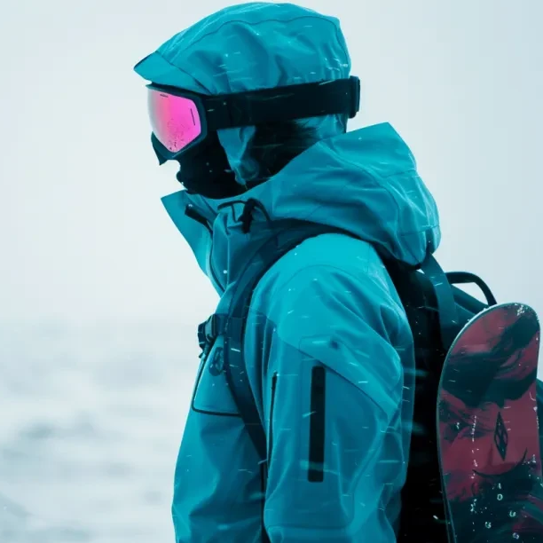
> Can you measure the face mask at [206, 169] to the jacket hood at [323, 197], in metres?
0.242 m
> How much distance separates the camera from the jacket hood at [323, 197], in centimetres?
Its depth is about 147.6 cm.
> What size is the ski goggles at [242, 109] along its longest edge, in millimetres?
About 263 mm.
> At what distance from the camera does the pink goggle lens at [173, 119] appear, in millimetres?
The camera is 1668 mm from the pink goggle lens at [173, 119].
